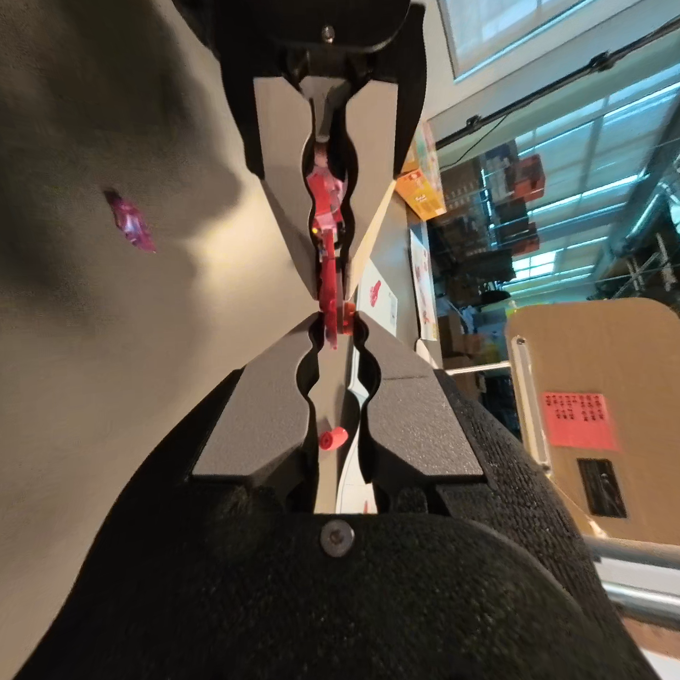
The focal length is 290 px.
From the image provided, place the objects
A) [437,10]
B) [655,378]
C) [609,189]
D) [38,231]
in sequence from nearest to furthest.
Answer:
1. [38,231]
2. [655,378]
3. [437,10]
4. [609,189]

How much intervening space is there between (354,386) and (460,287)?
4.62 meters

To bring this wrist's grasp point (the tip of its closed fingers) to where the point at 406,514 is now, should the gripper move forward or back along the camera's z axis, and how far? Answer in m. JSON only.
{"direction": "back", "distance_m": 0.099}

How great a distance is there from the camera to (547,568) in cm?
4.9

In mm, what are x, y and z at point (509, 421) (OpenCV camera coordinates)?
(2566, 1239, 4329)

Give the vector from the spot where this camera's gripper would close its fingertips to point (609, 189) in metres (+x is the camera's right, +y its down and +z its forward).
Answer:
(4.264, -2.363, 4.357)

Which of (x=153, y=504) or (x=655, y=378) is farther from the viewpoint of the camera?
(x=655, y=378)

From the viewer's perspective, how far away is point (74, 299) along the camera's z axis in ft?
0.41

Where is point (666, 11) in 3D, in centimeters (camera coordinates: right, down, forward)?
(253.1, -254.5, 221.0)

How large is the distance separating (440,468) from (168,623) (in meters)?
0.06

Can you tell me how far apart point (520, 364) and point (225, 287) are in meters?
0.45

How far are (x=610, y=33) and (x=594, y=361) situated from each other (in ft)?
12.34

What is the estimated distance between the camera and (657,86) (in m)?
3.05

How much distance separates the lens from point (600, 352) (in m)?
0.44

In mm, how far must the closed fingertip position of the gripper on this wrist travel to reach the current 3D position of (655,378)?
529

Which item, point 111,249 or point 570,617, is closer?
point 570,617

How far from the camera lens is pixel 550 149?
3.75 metres

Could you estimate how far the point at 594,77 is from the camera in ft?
8.57

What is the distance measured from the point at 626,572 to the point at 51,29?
4683mm

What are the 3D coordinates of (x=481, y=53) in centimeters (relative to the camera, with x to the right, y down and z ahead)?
(133.0, -270.1, 268.8)

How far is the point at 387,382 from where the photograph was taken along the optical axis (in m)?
0.09

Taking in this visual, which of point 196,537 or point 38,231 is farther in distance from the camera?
point 38,231

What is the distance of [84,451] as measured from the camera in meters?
0.12

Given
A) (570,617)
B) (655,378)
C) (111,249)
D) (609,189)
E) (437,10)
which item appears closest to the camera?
(570,617)

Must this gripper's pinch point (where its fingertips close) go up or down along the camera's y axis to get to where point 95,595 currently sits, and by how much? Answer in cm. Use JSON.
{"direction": "down", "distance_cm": 5.5}

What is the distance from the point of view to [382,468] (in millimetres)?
70

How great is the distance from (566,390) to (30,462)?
57.0 centimetres
